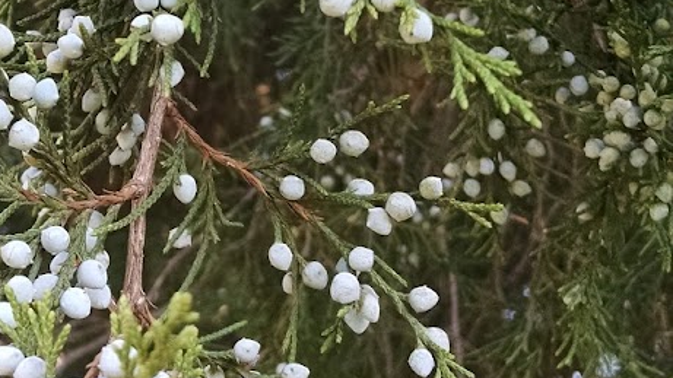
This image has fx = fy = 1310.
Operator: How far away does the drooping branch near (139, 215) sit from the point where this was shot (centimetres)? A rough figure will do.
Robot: about 20 centimetres
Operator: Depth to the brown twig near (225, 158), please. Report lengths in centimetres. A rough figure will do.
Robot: about 21 centimetres
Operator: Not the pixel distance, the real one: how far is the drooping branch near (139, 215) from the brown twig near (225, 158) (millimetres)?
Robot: about 24 millimetres
